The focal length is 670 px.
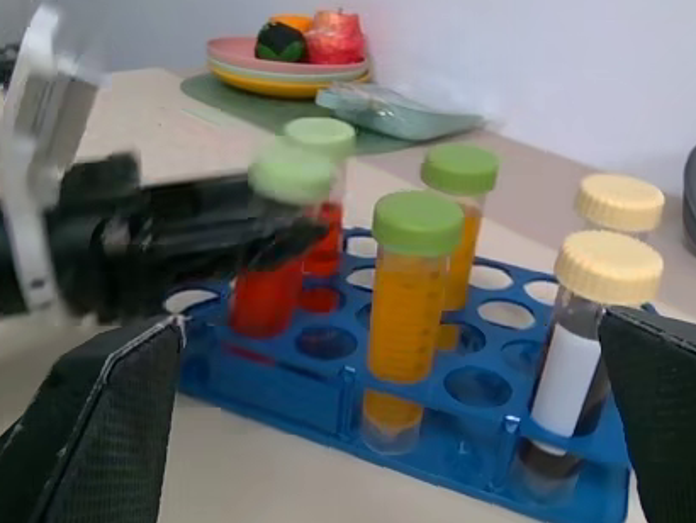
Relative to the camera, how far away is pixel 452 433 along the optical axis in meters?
0.290

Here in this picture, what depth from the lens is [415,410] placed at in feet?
0.944

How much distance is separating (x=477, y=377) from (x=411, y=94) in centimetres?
57.7

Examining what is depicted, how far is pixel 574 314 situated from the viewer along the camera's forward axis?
227 mm

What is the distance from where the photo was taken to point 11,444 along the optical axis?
64 millimetres

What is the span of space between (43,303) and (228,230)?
0.075 metres

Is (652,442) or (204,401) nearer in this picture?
(652,442)

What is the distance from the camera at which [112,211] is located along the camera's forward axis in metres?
0.252

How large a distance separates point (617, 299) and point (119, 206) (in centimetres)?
18.0

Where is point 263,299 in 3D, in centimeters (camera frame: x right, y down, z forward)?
(-3.8, 1.8, 30.4)

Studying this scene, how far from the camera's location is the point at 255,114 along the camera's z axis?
734 millimetres

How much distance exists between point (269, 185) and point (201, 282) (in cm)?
4.8

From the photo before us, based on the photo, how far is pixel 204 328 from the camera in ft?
1.035

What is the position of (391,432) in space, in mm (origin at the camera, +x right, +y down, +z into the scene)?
(19, 75, 293)

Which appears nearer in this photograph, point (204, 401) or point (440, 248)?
point (440, 248)

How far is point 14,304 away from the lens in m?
0.256

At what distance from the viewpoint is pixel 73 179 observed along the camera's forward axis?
26.1 centimetres

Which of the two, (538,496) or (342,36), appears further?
(342,36)

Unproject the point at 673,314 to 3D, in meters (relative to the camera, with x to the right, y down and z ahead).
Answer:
(0.208, 0.035, 0.436)

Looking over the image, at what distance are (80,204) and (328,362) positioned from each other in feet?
0.401

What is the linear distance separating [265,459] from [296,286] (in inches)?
3.16

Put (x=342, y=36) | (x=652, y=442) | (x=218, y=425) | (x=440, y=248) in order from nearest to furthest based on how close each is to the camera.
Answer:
1. (x=652, y=442)
2. (x=440, y=248)
3. (x=218, y=425)
4. (x=342, y=36)

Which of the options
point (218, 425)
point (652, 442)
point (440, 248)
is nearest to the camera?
point (652, 442)
